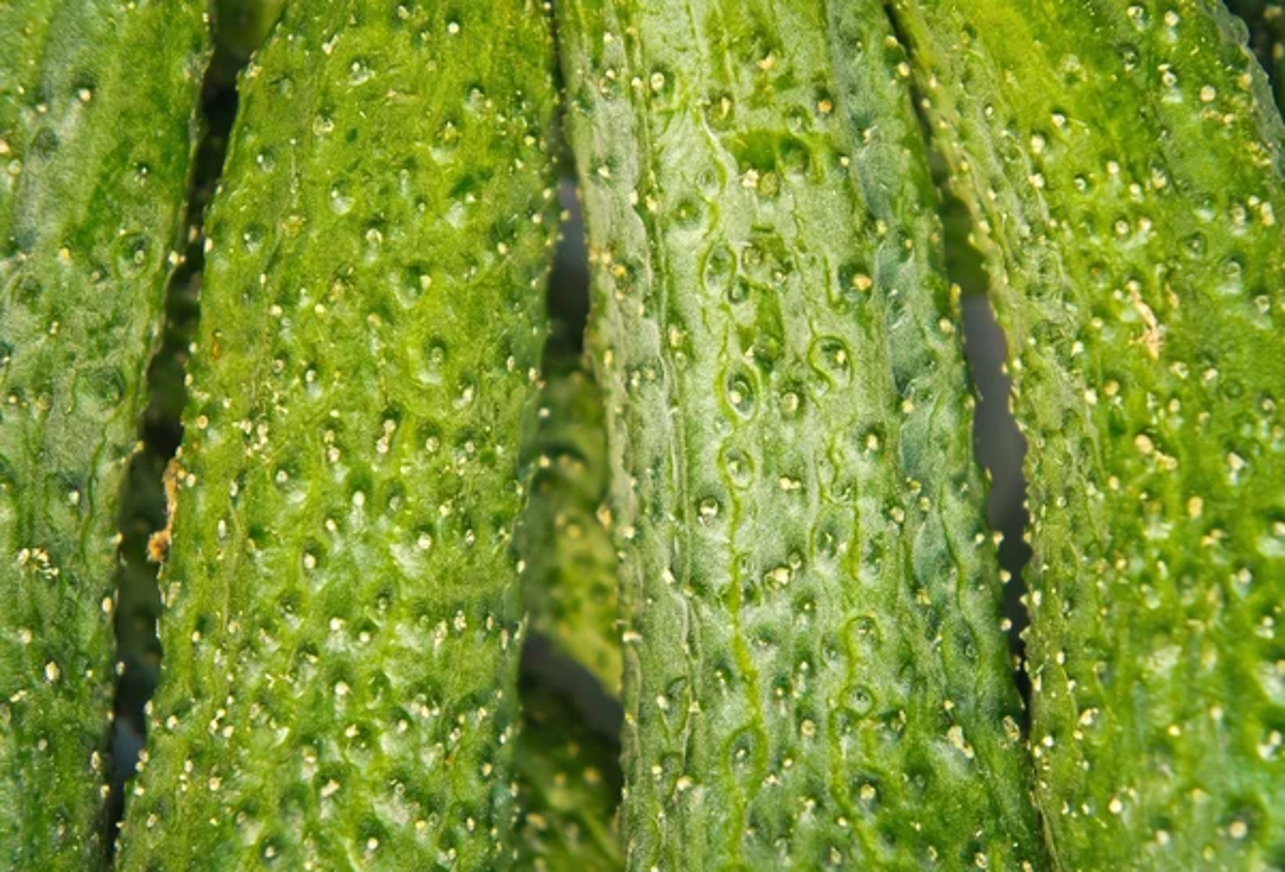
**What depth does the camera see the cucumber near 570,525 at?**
21 cm

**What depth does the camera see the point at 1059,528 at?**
18 cm

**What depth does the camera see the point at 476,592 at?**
18 cm

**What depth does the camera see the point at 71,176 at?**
18 cm

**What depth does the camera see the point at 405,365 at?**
18 cm

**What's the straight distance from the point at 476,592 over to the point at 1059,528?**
6 cm

